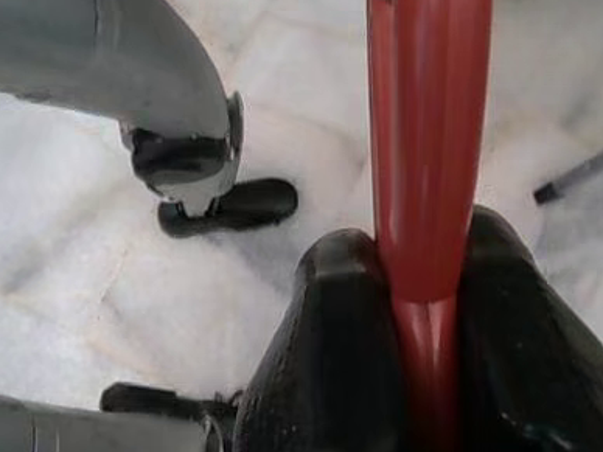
Please identify which of the red bar at <428, 100> and the surface at <297, 159> is nearest the camera. Tell me briefly.
Answer: The red bar at <428, 100> is closer.
Please identify which of the surface at <602, 255> and the surface at <14, 48> is nearest the camera. Tell me briefly.
Answer: The surface at <14, 48> is closer.
What distance separates the red bar at <428, 100> from the surface at <591, 199>? Tell me briefly.
Answer: Best guess: 901 mm.
distance from camera to the surface at <227, 45>? Tell me briefly.
Answer: Maybe 986 mm.
What's the distance to the surface at <591, 199> from the camera position? Tell me briefly.
Answer: 868 mm.
Check whether the distance from the camera to the surface at <187, 261> exceeds 500 mm. Answer yes or no.
Answer: yes
Give an estimate of the distance between the surface at <602, 255> and the surface at <112, 289>. Tell me briefly.
Answer: Just about 685 mm.
